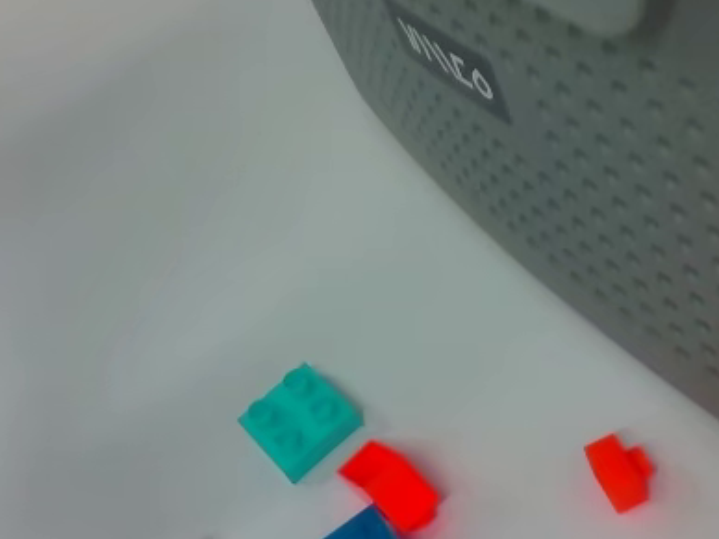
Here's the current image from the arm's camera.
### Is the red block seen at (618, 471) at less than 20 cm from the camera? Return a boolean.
false

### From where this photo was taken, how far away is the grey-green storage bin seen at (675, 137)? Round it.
about 23 cm

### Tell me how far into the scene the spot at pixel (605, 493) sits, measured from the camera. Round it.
about 32 cm

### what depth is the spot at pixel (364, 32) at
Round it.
about 37 cm

